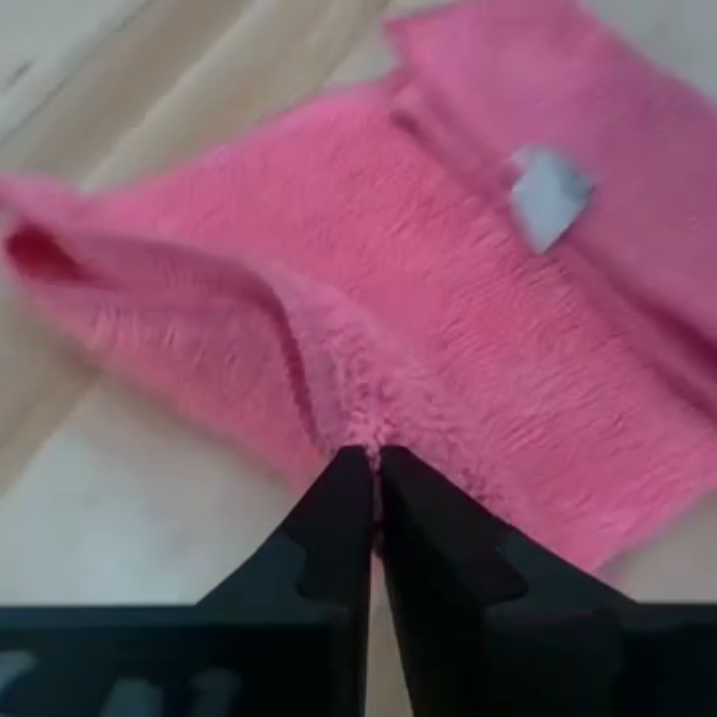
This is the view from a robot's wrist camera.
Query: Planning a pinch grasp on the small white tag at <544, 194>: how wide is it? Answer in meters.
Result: 0.024 metres.
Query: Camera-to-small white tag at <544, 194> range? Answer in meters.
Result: 0.183 metres.
